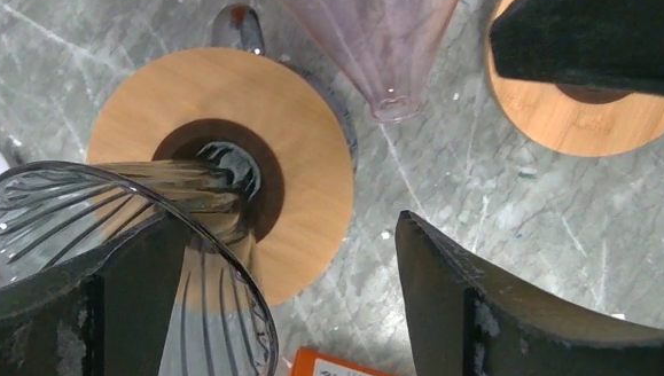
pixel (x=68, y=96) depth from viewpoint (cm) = 31.7
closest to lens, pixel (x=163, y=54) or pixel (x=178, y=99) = pixel (x=178, y=99)
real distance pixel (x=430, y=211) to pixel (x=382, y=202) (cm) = 3.2
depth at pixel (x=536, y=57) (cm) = 9.2
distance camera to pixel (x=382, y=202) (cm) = 32.4
